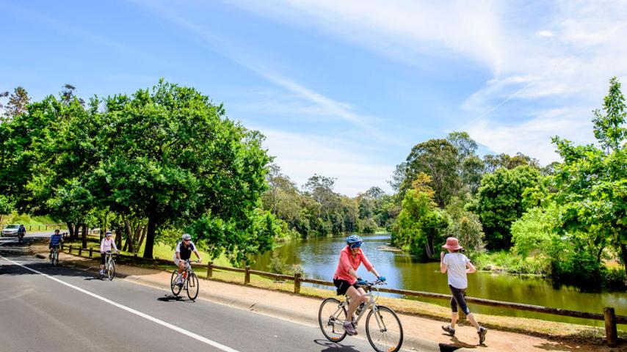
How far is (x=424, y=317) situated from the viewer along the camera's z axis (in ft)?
29.0

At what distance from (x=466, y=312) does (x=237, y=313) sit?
561cm

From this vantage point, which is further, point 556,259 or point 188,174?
point 556,259

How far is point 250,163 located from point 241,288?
9389 millimetres

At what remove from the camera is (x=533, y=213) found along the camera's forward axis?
3278 cm

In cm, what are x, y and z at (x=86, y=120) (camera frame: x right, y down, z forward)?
(-1306, -318, 1969)

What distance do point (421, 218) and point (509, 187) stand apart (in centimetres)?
1171

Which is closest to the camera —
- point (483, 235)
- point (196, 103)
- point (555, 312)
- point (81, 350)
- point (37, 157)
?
point (81, 350)

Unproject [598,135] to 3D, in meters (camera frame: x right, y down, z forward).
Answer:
(7.47, -1.07, 8.97)

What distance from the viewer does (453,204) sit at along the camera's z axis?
50.2 meters

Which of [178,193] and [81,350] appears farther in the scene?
[178,193]

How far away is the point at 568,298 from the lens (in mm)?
22734

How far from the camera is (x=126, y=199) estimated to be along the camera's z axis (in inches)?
672

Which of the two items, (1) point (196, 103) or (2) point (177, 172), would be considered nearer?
(2) point (177, 172)

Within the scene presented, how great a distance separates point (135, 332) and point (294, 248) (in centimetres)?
5508

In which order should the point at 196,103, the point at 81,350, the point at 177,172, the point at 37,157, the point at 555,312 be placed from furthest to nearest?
the point at 37,157 > the point at 196,103 > the point at 177,172 > the point at 555,312 > the point at 81,350

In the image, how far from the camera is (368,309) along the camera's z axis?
259 inches

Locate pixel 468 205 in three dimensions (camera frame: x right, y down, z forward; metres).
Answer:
(21.23, 4.08, 47.06)

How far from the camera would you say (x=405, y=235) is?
173ft

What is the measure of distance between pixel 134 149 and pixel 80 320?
13647 mm

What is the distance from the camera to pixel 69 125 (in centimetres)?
2023

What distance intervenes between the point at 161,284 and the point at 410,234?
41.7 m

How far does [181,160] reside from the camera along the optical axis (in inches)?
766
